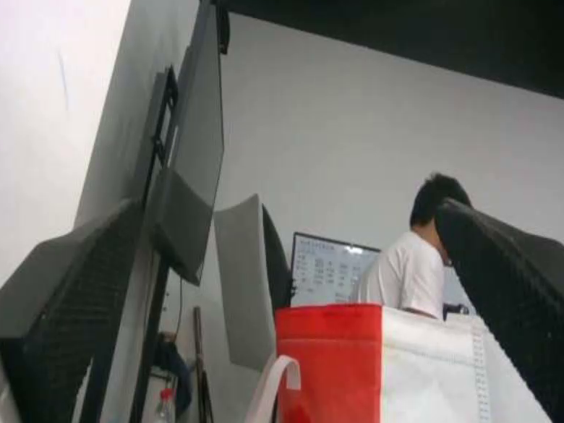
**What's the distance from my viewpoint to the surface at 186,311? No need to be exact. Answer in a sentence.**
In camera coordinates, the surface at 186,311 has a depth of 2.8 m.

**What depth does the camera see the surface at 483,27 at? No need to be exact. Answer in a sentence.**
The camera sees the surface at 483,27 at a depth of 3.5 m.

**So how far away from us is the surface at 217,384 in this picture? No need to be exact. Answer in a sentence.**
The surface at 217,384 has a depth from the camera of 2.7 m.

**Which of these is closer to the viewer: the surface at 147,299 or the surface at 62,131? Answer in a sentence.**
Between the surface at 62,131 and the surface at 147,299, the nearer to the camera turns out to be the surface at 62,131.

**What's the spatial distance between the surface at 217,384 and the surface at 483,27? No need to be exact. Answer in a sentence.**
The surface at 483,27 lies at a distance from the surface at 217,384 of about 3.5 m.

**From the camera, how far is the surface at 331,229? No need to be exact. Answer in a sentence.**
The distance from the camera to the surface at 331,229 is 3.1 m.

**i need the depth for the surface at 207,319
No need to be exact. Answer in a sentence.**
The estimated depth of the surface at 207,319 from the camera is 2.8 m.

